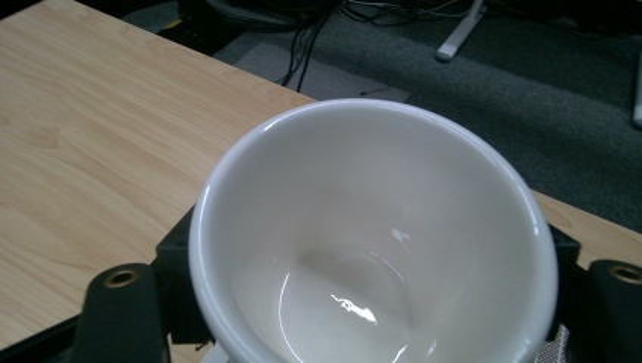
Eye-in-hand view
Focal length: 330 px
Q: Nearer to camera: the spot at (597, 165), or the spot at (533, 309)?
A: the spot at (533, 309)
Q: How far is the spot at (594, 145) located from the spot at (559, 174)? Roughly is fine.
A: around 22 centimeters
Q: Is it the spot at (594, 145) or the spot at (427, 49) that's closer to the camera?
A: the spot at (594, 145)
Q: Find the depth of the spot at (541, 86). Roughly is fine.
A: around 134 centimeters
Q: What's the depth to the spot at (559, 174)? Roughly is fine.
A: around 110 centimeters
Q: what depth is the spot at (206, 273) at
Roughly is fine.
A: around 6 centimeters
